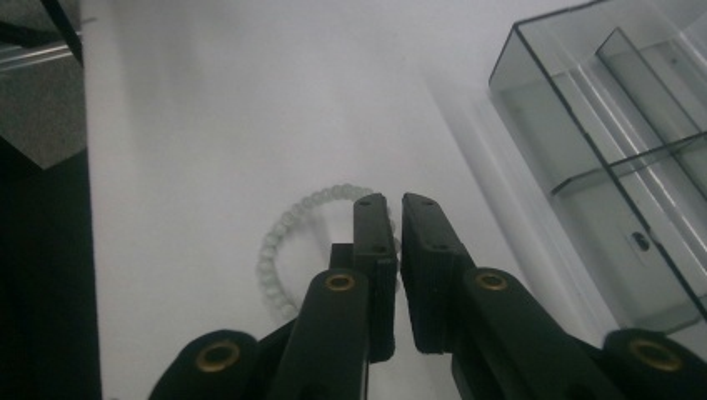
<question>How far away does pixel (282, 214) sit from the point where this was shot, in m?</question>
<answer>0.160 m</answer>
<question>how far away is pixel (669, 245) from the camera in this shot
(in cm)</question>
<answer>15.3 cm</answer>
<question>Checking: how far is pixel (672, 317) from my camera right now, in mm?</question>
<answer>115 mm</answer>
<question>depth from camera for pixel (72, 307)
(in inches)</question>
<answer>8.5 in</answer>
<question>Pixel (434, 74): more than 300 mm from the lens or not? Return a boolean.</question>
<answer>false</answer>
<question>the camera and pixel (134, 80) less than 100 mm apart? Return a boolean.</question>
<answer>false</answer>
